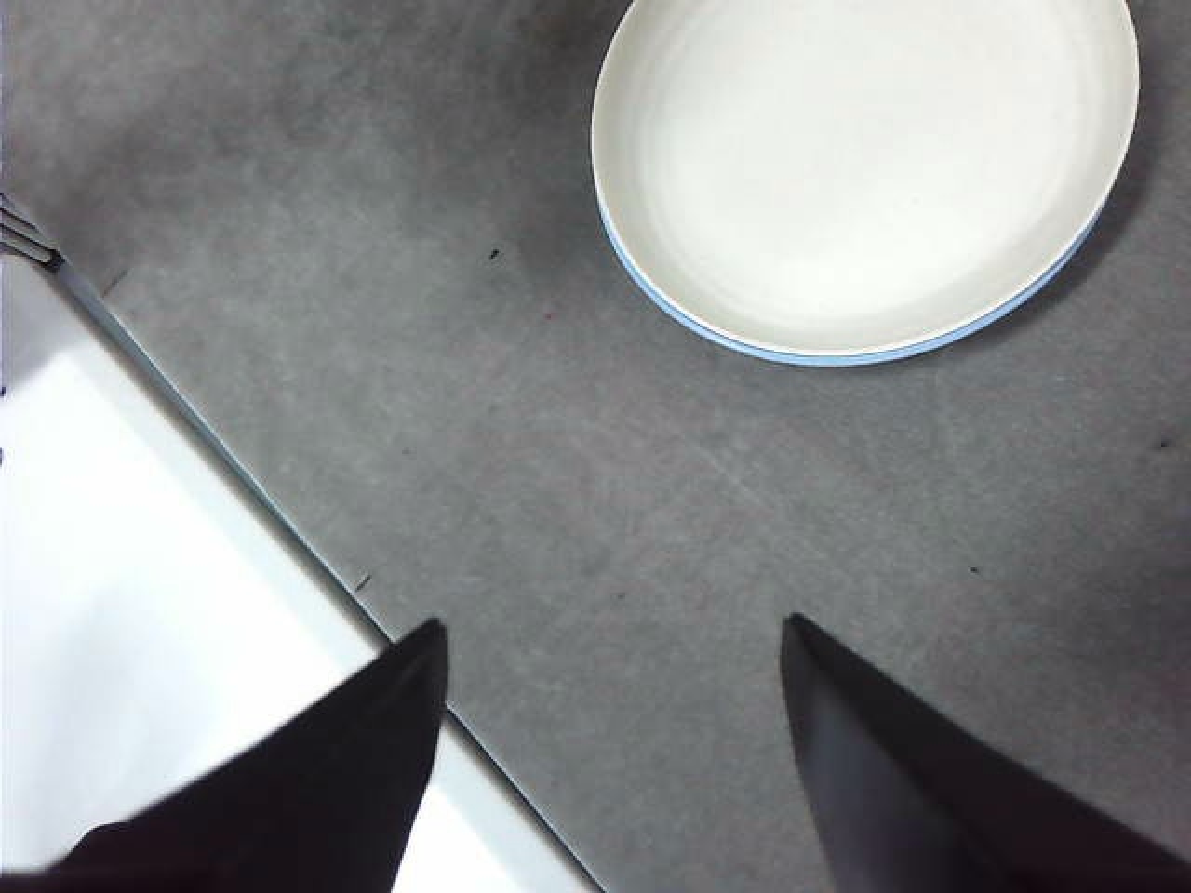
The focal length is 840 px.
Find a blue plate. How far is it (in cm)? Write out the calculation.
Position in the image: (838, 356)
Endpoints: (594, 183), (1115, 183)
Apparent span = 1115 − 594 = 521 px
Real span ≈ 19.1 cm
Distance from the camera = focal length × real span / apparent span = 840 × 19.1 / 521 = 30.8 cm
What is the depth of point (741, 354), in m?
0.34
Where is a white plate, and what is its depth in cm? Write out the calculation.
Position in the image: (866, 168)
Endpoints: (594, 183), (1113, 183)
Apparent span = 1113 − 594 = 519 px
Real span ≈ 19.1 cm
Distance from the camera = focal length × real span / apparent span = 840 × 19.1 / 519 = 30.9 cm
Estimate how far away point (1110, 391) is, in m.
0.30
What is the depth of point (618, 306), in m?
0.36
